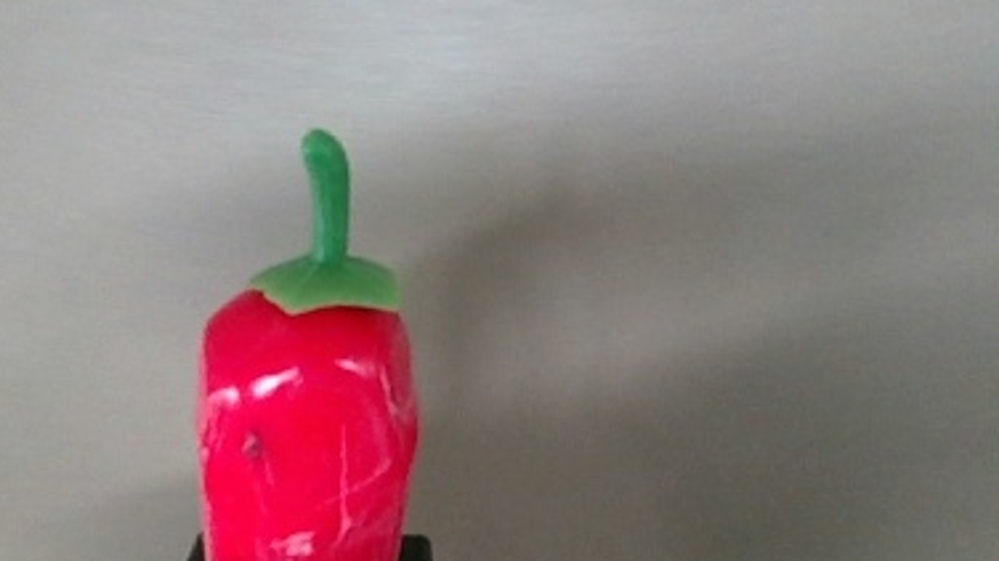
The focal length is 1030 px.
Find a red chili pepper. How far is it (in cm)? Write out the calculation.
Location: (309, 413)
Edge pixels: (203, 481), (407, 481)
Size in pixels = 407 - 203 = 204 px
Physical size ≈ 2.4 cm
Depth = focal length * physical size / size in pixels = 1030 * 2.4 / 204 = 12.1 cm
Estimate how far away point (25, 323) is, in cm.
22.9
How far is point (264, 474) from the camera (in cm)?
11.8
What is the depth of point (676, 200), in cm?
20.8
